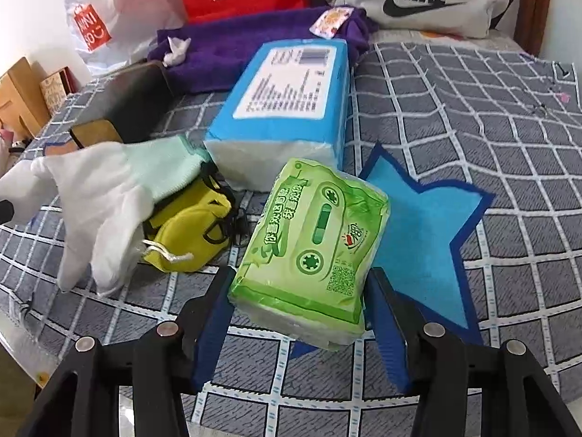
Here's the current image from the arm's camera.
Is the green tissue pack at 299,281 too wide to fit between the fingers when they open to 60mm?
Options: Yes | No
No
If the green tissue pack at 299,281 were pushed to the blue tissue pack at 285,108, would it move closer to the viewer or farther from the viewer?
Options: farther | closer
farther
Is the green tissue pack at 299,281 located up or down from the blue tissue pack at 285,108, as seen in the picture?
Options: down | up
down
